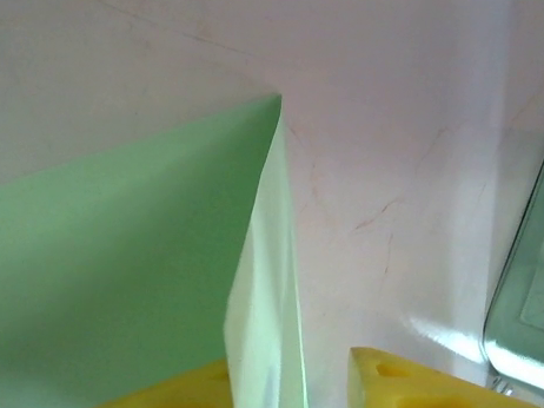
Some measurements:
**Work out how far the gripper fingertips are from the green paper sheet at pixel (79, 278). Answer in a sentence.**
The distance separating the green paper sheet at pixel (79, 278) from the fingertips is 0.054 m.

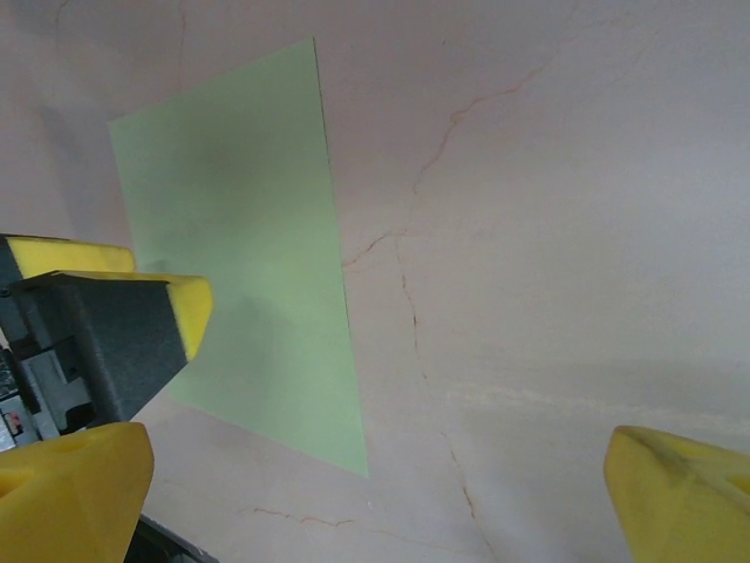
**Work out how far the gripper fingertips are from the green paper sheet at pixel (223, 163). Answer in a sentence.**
The distance separating the green paper sheet at pixel (223, 163) from the fingertips is 0.185 m.

